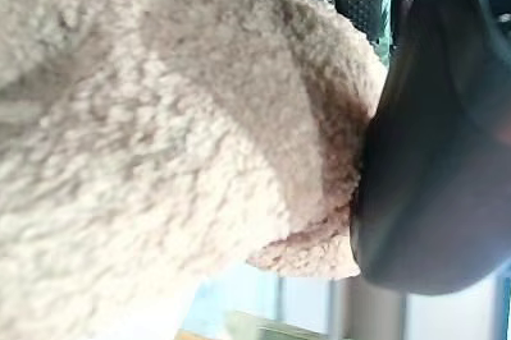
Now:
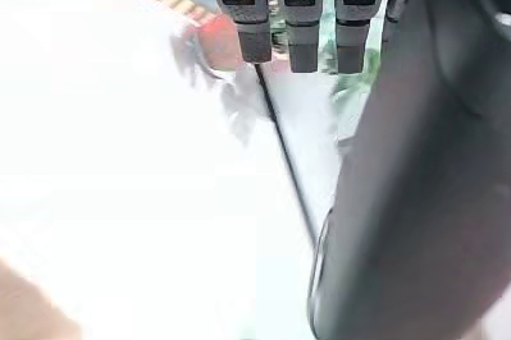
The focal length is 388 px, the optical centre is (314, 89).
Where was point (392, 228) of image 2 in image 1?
on the gripper
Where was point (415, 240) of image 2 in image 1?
on the gripper
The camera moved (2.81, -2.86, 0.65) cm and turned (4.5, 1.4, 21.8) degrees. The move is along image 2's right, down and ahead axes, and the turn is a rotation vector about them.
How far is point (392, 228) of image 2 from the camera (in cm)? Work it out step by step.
Match in image 1: it moves with the camera, so can't triangulate
Depth ~ 6.6 cm
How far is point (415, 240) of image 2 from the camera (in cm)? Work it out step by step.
Match in image 1: it moves with the camera, so can't triangulate
Depth ~ 6.6 cm
